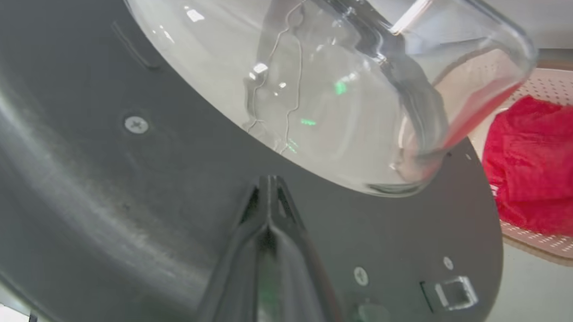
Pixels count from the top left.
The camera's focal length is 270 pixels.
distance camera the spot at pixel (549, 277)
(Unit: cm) roughly 45.0 cm
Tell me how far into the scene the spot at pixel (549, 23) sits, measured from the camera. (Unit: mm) roughly 385 mm
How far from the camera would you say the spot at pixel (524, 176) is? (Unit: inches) roughly 16.8 in
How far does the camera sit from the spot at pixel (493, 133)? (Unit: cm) roughly 47.4 cm
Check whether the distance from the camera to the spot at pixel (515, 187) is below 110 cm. yes
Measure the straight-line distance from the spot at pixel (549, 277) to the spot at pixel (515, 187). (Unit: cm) roughly 17.0 cm
